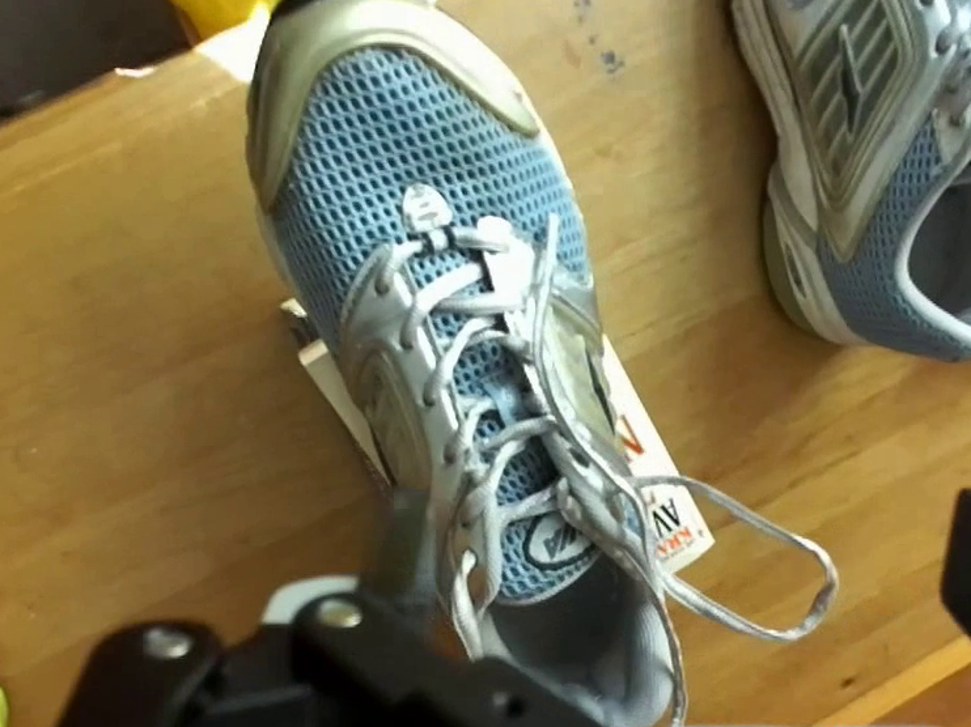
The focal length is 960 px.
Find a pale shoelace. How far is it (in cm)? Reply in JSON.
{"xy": [490, 239], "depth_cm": 28.8}
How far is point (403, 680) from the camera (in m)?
0.098
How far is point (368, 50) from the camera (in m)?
0.271
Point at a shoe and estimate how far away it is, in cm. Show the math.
Location: (420, 213)
Endpoints: (267, 26), (678, 658)
Apparent size = √((678 - 267)² + (658 - 26)²) = 754 px
Real size ≈ 23.2 cm
Depth = focal length × real size / apparent size = 960 × 23.2 / 754 = 29.5 cm
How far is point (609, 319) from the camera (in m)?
0.433
